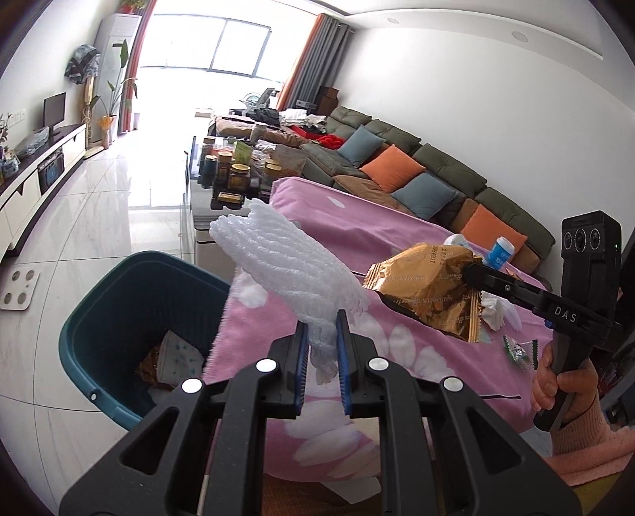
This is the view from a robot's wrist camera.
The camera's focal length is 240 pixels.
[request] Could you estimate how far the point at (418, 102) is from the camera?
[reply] 206.7 centimetres
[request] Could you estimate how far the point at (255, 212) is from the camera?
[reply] 15.1 centimetres
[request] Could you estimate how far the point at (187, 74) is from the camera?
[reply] 301.0 centimetres
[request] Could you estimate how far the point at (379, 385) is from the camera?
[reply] 7.2 centimetres
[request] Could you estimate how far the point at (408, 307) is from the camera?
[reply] 18.0 centimetres
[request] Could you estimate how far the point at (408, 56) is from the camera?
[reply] 204.4 centimetres
